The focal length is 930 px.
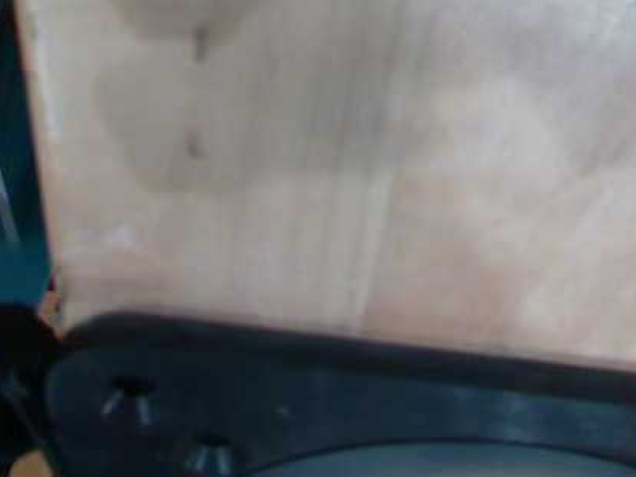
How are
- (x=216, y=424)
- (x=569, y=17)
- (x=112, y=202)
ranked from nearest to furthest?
(x=569, y=17) < (x=112, y=202) < (x=216, y=424)

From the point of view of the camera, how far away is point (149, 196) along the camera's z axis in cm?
11.2

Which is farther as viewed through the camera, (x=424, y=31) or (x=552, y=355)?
(x=552, y=355)

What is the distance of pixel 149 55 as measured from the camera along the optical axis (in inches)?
3.90

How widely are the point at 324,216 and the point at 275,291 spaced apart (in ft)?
0.050

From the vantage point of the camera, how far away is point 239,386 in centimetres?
12.9

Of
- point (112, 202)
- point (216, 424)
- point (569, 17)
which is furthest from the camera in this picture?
point (216, 424)

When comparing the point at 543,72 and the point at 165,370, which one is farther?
the point at 165,370

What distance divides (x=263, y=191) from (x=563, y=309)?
4.3cm

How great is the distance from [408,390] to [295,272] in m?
0.024

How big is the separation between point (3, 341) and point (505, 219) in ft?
0.248

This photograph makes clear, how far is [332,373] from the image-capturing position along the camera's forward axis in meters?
0.125

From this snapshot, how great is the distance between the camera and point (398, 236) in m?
0.114

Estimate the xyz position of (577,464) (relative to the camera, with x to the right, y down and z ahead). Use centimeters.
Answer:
(3.8, 3.3, 13.7)

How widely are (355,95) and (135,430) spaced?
0.064m

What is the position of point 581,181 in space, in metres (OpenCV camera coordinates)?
(0.030, -0.007, 0.107)

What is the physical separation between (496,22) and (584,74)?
12 millimetres

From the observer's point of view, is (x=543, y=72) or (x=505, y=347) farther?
(x=505, y=347)

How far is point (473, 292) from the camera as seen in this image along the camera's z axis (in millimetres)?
121

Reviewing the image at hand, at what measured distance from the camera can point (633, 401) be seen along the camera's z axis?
127 mm

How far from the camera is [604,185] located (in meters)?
0.107

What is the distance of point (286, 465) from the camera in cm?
14.2

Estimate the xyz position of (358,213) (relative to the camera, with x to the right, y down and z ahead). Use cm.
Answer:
(0.5, -0.3, 11.2)
